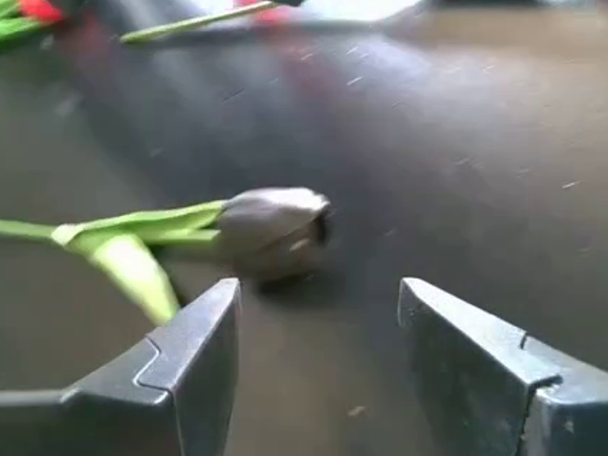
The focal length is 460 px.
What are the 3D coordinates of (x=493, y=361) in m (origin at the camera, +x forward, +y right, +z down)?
(0.070, 0.028, 0.020)

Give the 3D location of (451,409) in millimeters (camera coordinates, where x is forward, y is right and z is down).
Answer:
(83, 26, 32)

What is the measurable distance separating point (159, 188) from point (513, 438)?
21.1 cm

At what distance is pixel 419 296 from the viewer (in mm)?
95

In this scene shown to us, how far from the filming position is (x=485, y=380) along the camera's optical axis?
0.072 metres

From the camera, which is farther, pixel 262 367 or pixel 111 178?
pixel 111 178

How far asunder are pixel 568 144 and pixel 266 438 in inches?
6.56

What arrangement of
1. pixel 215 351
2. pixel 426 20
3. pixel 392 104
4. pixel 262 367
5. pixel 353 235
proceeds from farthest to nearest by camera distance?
pixel 426 20 > pixel 392 104 > pixel 353 235 > pixel 262 367 > pixel 215 351

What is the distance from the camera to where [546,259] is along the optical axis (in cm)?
17.1

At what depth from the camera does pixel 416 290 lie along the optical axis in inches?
3.88

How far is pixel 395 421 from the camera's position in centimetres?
15.5

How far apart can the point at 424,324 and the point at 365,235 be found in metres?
0.104

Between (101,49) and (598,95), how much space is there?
12.67 inches

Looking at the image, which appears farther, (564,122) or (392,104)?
(392,104)

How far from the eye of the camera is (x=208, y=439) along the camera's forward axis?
7.4 centimetres

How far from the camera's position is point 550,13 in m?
0.235

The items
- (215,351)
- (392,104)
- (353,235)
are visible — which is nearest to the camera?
(215,351)

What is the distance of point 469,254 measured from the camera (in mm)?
179

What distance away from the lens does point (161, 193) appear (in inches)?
9.42

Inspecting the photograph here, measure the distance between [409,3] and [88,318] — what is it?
0.799 ft

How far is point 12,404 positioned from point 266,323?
0.502 feet

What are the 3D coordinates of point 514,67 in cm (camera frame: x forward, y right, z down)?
(22.2, 10.1, -7.7)

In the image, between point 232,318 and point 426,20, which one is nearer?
point 232,318
